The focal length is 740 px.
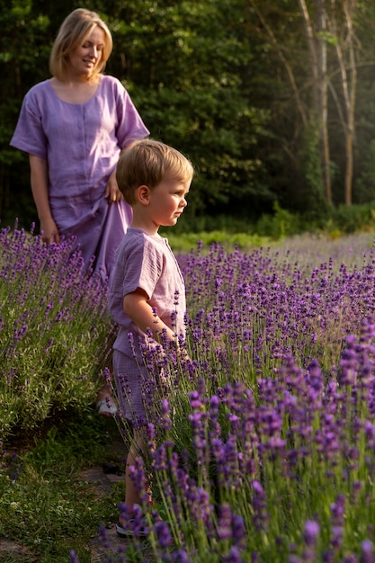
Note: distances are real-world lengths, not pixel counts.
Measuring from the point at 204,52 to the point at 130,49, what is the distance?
7.11ft

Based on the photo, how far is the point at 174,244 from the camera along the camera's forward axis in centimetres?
1201

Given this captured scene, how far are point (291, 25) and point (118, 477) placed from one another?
2193cm

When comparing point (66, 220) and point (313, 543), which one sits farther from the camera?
point (66, 220)

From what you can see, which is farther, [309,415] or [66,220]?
[66,220]

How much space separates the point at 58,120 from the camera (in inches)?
188

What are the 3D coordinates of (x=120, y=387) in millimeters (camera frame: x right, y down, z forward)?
(-284, 444, 3100)

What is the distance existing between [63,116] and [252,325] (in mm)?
2286

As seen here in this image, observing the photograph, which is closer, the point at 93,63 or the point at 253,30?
the point at 93,63

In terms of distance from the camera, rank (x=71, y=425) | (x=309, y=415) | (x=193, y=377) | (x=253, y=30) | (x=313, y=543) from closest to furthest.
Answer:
(x=313, y=543) < (x=309, y=415) < (x=193, y=377) < (x=71, y=425) < (x=253, y=30)

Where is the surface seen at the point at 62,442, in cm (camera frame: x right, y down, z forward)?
(-70, 90, 411)

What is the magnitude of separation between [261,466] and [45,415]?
1.81 metres

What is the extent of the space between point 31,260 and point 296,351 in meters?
2.37

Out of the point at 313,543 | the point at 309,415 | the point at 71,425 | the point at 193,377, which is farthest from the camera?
the point at 71,425

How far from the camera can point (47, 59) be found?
709 inches

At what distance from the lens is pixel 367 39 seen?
80.4ft

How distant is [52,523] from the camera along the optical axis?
3.16 meters

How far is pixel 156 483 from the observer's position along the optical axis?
2662mm

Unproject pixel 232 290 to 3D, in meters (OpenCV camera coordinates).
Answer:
(0.26, 0.05, 4.23)

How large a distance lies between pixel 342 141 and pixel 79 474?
21349 mm

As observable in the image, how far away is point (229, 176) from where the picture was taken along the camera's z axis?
22203 mm

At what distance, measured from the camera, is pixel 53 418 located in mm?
4172

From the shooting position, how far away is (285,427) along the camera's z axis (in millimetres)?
2252
